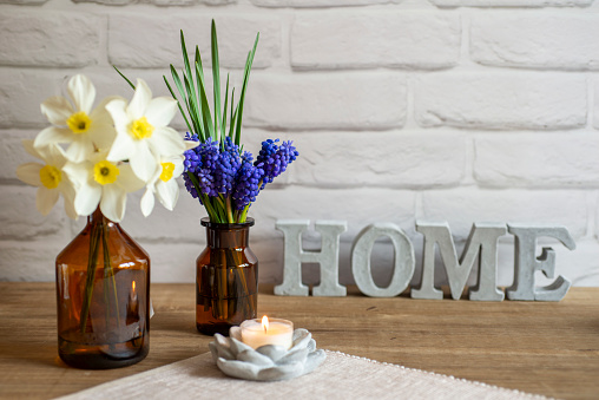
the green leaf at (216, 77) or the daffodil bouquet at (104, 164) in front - the daffodil bouquet
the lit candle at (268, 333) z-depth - 70.8 cm
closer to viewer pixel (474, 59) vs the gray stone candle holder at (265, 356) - the gray stone candle holder at (265, 356)
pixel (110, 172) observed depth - 68.7 cm
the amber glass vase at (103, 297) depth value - 71.0 cm
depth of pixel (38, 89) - 99.8 cm
